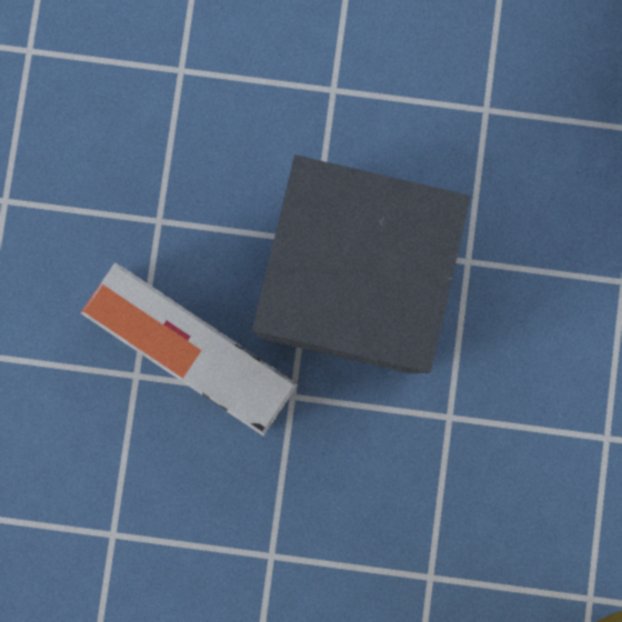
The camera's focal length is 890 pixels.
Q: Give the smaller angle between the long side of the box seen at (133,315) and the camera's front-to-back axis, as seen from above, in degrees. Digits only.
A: 57
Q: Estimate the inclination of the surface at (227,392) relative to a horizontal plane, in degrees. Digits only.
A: 0
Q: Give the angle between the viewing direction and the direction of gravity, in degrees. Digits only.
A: 4
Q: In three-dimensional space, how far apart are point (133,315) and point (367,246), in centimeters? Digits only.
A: 7.4
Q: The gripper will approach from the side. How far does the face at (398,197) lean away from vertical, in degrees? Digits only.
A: 90
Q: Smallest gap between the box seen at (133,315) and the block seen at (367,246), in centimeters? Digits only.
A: 0.6
